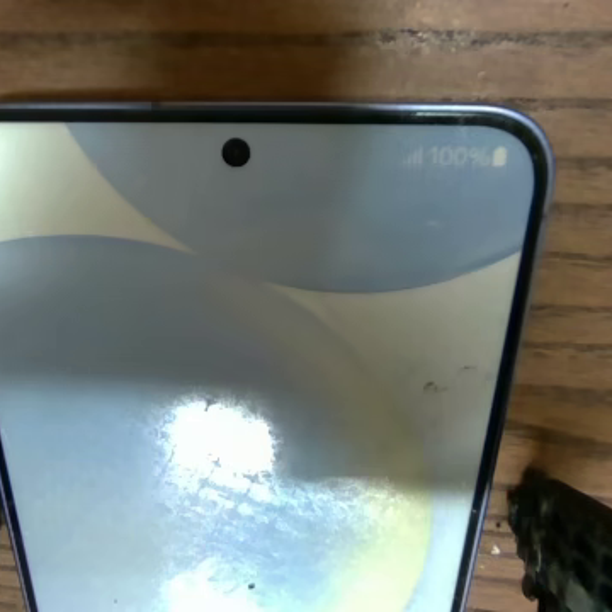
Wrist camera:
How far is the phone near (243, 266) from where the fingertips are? It's 0.044 m.
